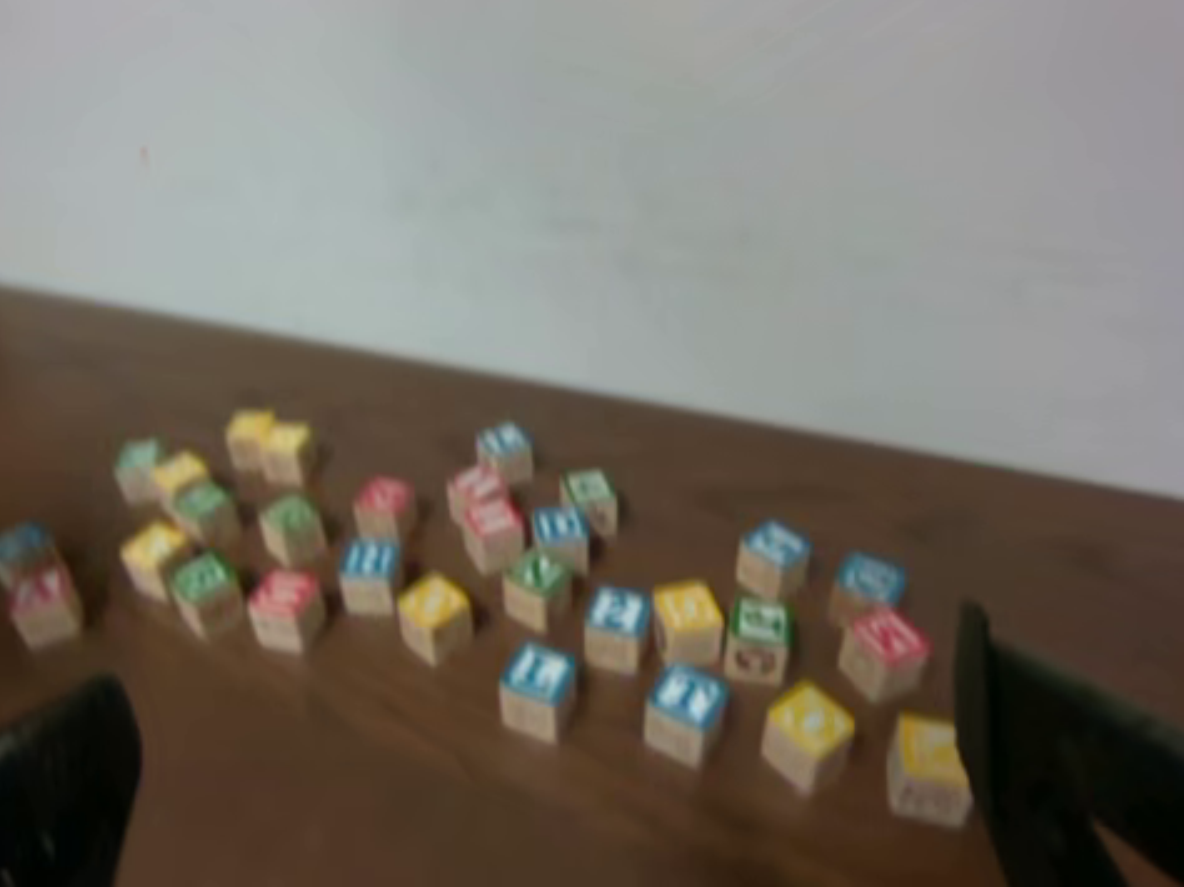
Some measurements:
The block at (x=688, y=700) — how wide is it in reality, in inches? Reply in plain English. 1.5 inches wide.
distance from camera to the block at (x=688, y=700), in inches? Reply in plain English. About 15.2 inches from the camera.
